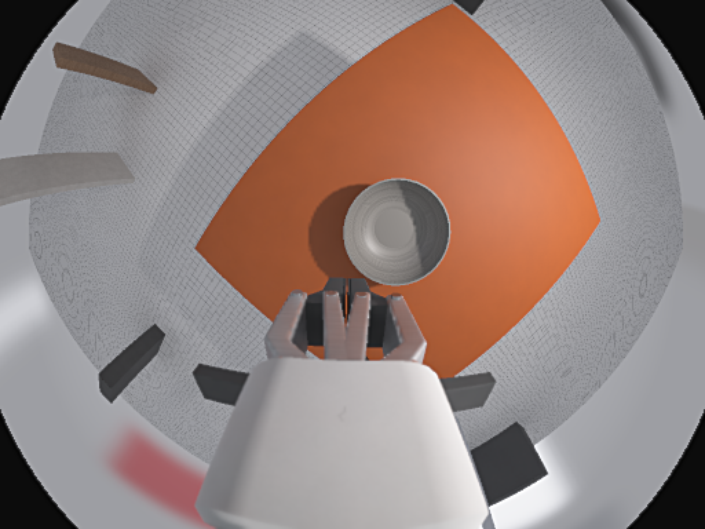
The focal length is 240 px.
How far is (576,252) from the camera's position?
1.458ft

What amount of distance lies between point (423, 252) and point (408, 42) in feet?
1.45

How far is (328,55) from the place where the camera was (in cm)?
95.6

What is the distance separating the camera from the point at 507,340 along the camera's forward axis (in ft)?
4.94

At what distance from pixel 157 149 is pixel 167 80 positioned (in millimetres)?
532

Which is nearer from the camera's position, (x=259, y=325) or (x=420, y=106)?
(x=420, y=106)

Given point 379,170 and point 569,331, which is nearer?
point 379,170

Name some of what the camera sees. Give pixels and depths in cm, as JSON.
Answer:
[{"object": "bowl", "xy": [397, 232], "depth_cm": 43.7}]

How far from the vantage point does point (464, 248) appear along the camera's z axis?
1.473 ft

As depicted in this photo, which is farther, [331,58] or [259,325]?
[259,325]

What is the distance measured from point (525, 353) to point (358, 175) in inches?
81.84

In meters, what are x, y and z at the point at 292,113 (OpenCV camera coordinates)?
(-0.323, -0.812, 1.071)

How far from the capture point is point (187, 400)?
1.81m

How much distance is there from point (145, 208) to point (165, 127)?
0.59m

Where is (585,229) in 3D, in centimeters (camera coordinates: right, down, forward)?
(64.6, -9.7, 42.3)

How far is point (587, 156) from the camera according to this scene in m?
1.04

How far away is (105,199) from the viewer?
1.17 meters

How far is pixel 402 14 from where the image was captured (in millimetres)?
837
